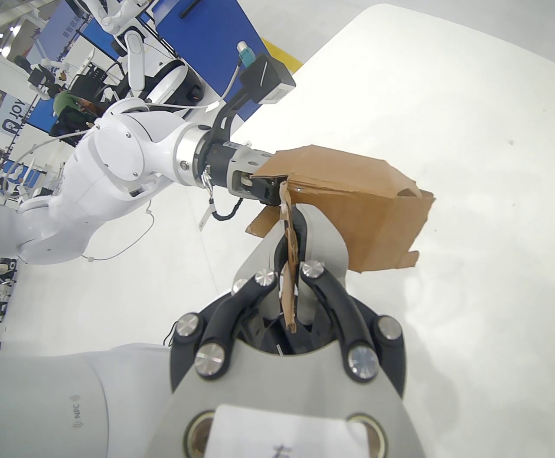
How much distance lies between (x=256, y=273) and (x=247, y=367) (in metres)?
0.035

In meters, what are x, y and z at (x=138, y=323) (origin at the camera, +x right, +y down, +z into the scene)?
(-1.221, 0.875, 1.596)

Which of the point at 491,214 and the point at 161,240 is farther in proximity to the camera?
the point at 161,240

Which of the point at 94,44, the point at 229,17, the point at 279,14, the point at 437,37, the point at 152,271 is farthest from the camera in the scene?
the point at 94,44

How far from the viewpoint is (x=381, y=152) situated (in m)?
0.404

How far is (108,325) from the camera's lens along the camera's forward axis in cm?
178.3

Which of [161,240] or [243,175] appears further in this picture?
[161,240]

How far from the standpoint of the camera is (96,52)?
11.426 feet

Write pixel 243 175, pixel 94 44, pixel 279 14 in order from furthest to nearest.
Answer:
1. pixel 94 44
2. pixel 279 14
3. pixel 243 175

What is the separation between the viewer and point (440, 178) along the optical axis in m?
0.345

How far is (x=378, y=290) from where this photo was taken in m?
0.333

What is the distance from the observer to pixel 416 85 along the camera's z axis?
0.416m

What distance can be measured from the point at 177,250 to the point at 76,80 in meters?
3.545

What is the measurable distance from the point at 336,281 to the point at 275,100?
0.205 m

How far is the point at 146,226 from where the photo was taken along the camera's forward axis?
1952 mm

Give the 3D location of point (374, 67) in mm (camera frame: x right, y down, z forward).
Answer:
(203, -348, 475)

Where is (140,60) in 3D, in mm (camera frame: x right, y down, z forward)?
(-1315, -1393, 1717)

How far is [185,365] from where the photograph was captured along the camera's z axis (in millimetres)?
62

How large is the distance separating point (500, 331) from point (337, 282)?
334 millimetres

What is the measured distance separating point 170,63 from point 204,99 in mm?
450

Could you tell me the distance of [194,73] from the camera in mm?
2070

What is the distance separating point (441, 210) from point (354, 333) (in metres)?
0.351

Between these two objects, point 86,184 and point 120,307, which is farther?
point 120,307
